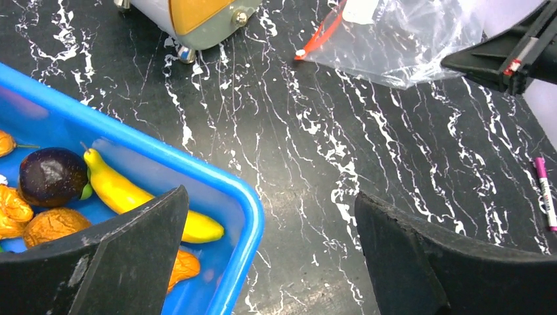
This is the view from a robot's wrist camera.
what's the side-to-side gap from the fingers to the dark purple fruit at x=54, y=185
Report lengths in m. left by 0.213 m
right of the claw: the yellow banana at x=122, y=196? no
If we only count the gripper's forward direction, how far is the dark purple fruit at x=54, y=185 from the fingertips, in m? 0.075 m
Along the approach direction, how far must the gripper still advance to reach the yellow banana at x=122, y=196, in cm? 8.2 cm
